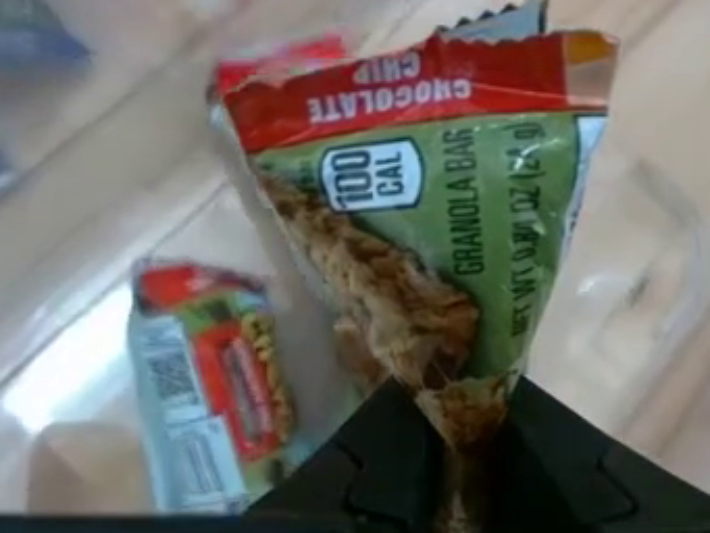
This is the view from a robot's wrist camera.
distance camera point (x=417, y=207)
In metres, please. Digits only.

0.075

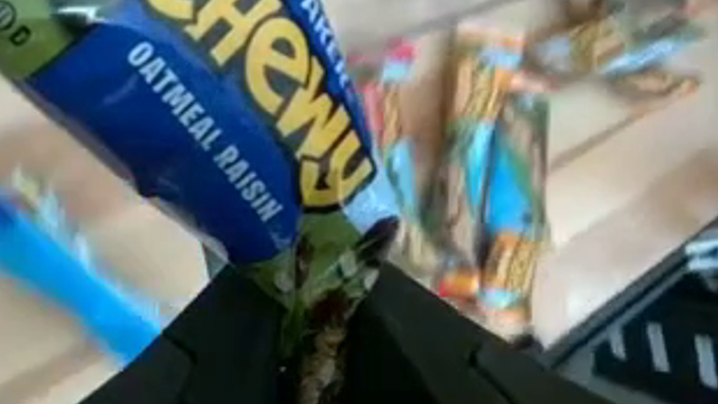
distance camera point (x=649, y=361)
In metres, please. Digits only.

0.771

